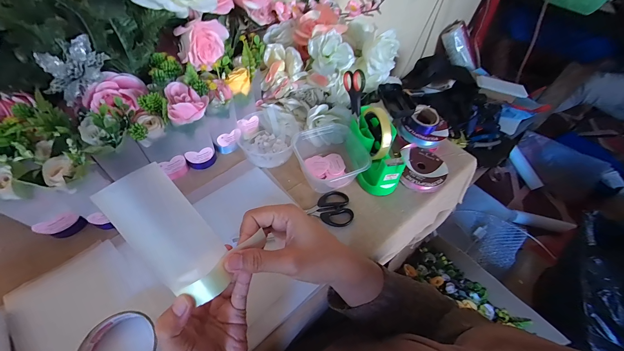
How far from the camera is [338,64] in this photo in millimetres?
486

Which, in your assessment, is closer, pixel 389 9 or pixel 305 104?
pixel 305 104

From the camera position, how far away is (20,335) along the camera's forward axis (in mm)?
306

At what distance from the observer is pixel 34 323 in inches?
12.51

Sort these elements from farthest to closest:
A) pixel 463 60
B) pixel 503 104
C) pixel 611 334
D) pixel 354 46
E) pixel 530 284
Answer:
pixel 463 60 > pixel 503 104 > pixel 530 284 > pixel 611 334 > pixel 354 46

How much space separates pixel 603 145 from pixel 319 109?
5.709ft

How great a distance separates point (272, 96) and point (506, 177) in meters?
1.31

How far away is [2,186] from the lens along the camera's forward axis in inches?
11.87

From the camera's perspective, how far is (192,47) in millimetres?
384

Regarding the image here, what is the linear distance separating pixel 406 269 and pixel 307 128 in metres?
0.59

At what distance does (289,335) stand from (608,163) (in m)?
1.63

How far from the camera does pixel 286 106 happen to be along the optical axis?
52.5 cm

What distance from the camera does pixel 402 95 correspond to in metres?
0.55

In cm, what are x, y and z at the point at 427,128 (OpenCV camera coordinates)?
(22.7, -9.3, 51.8)

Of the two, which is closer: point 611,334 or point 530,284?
point 611,334

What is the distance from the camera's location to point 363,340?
0.33 metres

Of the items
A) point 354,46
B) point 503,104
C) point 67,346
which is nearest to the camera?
point 67,346

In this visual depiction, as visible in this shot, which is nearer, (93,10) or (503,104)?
(93,10)

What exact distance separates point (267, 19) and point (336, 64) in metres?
0.17

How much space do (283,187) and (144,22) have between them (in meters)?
0.31

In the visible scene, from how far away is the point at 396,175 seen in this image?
1.438 ft

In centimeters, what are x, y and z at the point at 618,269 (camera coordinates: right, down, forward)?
(79.3, 24.4, 67.8)

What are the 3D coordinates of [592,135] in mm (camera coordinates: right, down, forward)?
(1536, -220, 1434)
